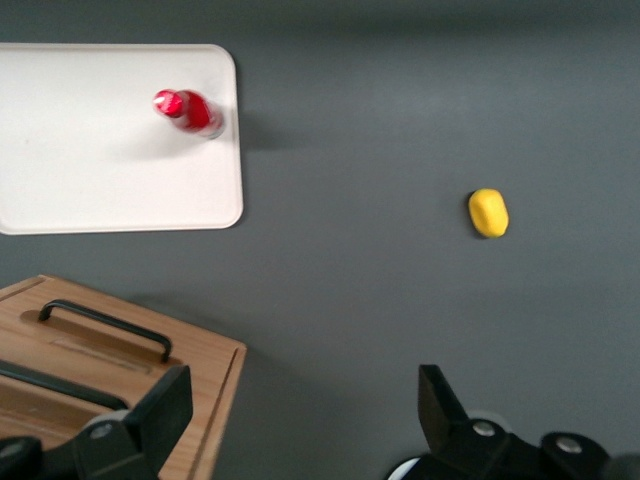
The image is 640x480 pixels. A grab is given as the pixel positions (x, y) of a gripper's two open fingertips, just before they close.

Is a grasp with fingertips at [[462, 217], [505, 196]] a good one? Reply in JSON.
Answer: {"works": true}

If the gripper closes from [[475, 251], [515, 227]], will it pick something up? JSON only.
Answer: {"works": false, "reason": "slips"}

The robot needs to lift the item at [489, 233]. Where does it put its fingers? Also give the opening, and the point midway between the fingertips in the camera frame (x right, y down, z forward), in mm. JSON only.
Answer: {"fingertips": [[483, 185], [487, 238]], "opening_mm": 87, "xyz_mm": [260, -45, 620]}

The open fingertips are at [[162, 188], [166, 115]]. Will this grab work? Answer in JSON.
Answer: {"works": false, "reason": "finger_hits_object"}

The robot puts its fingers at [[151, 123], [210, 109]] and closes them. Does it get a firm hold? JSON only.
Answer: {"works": true}

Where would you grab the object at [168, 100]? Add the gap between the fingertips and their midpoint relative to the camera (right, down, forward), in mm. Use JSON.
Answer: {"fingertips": [[165, 77], [196, 136]], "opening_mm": 70, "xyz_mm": [-162, -151, 433]}

